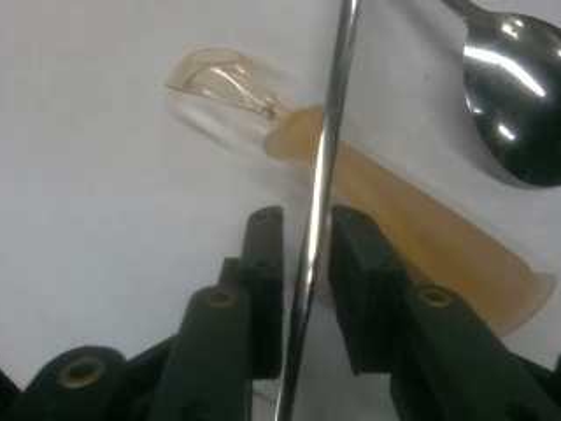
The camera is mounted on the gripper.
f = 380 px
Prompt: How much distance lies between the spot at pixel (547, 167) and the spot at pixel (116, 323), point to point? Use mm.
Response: 137 mm.

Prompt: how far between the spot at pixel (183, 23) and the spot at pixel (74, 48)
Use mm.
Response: 46 mm.

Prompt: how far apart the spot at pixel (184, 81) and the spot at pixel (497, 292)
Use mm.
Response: 118 mm.

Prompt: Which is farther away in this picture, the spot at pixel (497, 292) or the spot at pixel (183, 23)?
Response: The spot at pixel (183, 23).

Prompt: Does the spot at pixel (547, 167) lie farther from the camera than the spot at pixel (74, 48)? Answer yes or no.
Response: No.

